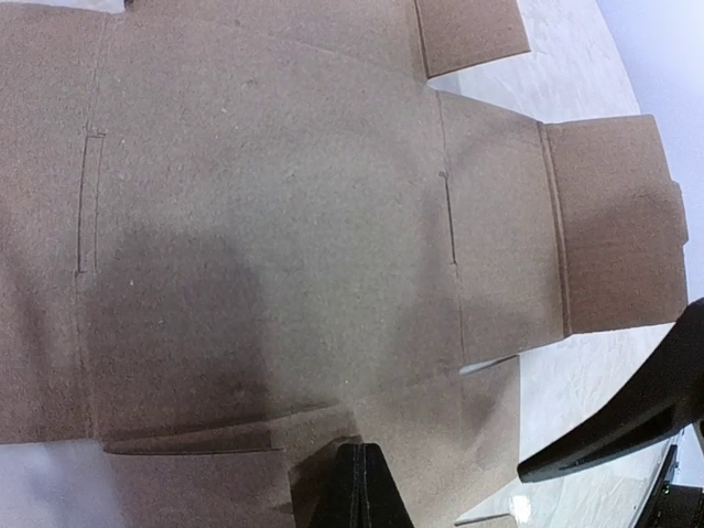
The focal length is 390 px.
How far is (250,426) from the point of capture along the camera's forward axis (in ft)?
0.282

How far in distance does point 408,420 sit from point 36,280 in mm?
105

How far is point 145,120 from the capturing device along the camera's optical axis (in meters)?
0.079

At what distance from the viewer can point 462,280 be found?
0.129m

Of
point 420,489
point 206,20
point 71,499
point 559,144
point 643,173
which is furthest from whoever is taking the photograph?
point 559,144

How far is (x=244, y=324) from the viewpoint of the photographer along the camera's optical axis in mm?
88

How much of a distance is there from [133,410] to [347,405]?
0.055 metres

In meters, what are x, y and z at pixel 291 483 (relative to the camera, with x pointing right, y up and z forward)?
(-0.016, -0.057, 0.090)

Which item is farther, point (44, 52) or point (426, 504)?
point (426, 504)

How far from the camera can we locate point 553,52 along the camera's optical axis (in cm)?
21.7

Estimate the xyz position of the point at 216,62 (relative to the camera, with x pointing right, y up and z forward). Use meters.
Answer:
(-0.036, 0.053, 0.089)

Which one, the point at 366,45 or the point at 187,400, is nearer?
the point at 187,400

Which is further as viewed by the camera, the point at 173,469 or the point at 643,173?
the point at 643,173

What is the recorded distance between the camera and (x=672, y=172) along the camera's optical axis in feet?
1.286

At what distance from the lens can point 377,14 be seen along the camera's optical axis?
4.89 inches

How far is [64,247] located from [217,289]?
0.037 m

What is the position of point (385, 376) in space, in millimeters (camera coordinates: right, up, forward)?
(9, -32, 108)

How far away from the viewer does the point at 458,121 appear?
141 mm

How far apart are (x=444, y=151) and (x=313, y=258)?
6.7cm

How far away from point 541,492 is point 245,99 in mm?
211

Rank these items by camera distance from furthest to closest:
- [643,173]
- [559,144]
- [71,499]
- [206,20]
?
[559,144] > [643,173] > [206,20] > [71,499]

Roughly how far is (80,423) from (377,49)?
0.141 m

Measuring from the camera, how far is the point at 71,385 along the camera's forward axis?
64 millimetres
